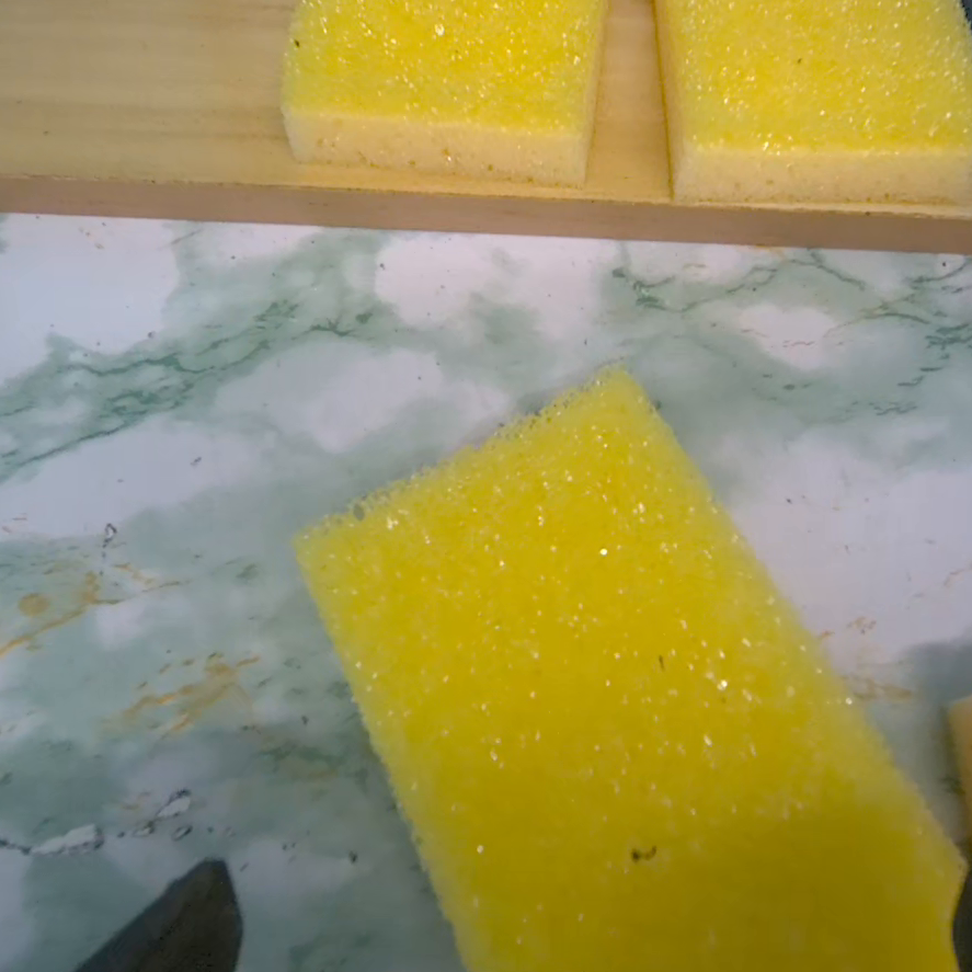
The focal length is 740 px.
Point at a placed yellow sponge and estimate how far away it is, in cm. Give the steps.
Pixel: (695, 872)
Edge pixels: (441, 905), (866, 718)
Size in pixels = √((866 − 441)² + (905 − 718)²) = 464 px
Actual size ≈ 6.8 cm
Distance = focal length × actual size ÷ size in pixels = 740 × 6.8 ÷ 464 = 10.8 cm
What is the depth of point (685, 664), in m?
0.118
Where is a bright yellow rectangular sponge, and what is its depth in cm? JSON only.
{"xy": [447, 27], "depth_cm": 16.6}
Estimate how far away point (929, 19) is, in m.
0.171
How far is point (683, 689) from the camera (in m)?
0.117
